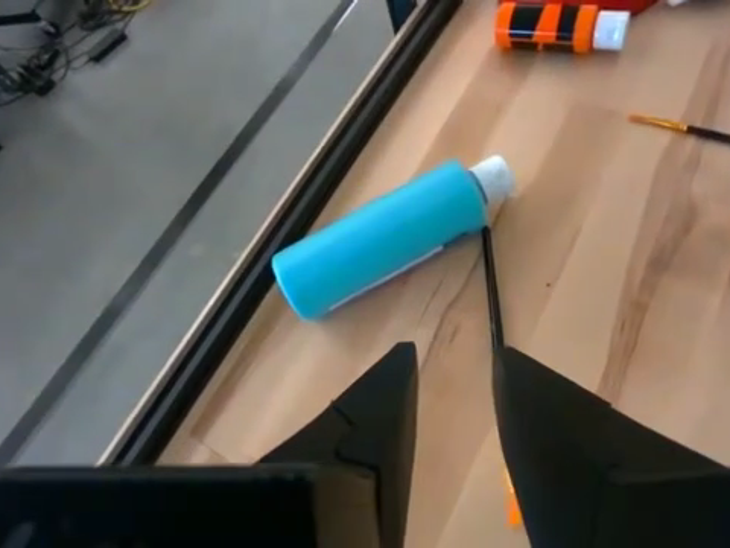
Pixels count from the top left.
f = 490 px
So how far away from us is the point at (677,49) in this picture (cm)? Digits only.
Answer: 34.9
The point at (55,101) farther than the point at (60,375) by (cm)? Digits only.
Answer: 71.8
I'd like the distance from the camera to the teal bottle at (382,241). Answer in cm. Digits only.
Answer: 30.4
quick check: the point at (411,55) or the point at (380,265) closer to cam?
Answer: point at (380,265)
